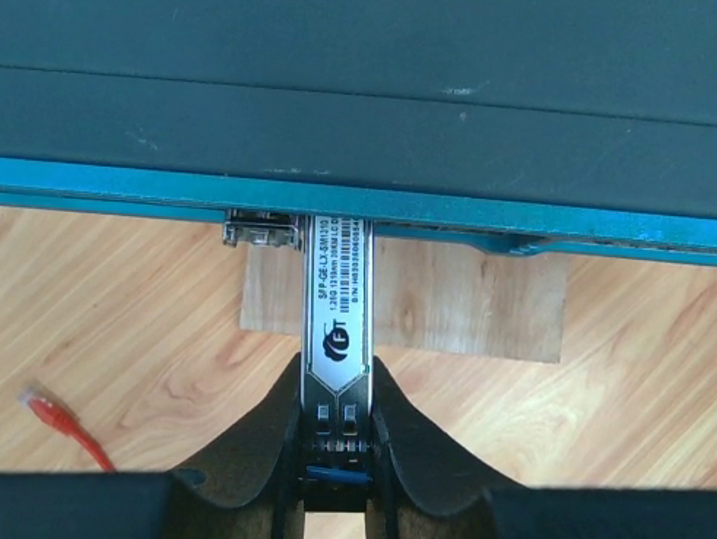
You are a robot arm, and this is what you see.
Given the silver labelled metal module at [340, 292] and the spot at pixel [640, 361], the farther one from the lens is the spot at pixel [640, 361].
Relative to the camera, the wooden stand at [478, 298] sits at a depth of 39.5 centimeters.
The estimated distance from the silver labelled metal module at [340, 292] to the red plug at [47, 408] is 34.8 centimeters.
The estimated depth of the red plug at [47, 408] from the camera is 37.4 centimeters.
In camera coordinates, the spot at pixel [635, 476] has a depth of 40.2 centimeters.
